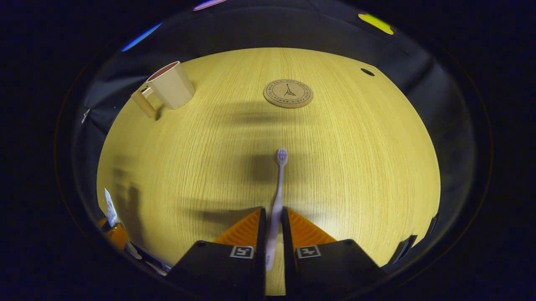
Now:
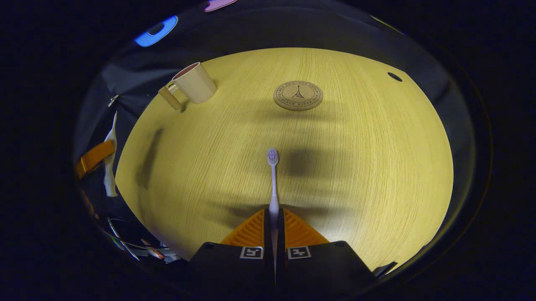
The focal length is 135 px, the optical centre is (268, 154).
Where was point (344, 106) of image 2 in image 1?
[333, 102]
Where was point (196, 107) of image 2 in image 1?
[173, 113]
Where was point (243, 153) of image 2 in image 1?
[246, 157]
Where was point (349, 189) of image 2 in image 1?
[357, 177]
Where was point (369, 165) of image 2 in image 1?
[367, 153]
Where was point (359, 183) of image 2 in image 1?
[364, 170]
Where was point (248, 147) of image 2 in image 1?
[249, 150]
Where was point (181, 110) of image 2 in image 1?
[156, 118]
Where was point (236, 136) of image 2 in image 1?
[231, 139]
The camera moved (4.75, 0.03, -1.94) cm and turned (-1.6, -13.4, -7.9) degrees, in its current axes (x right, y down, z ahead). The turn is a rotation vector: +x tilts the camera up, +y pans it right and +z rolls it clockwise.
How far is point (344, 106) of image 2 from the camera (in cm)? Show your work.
In image 1: (333, 102)
Lens distortion: too large to triangulate
Estimated depth ≈ 19.1 cm
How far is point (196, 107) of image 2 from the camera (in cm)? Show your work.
In image 1: (173, 113)
Lens distortion: too large to triangulate
Estimated depth ≈ 27.2 cm
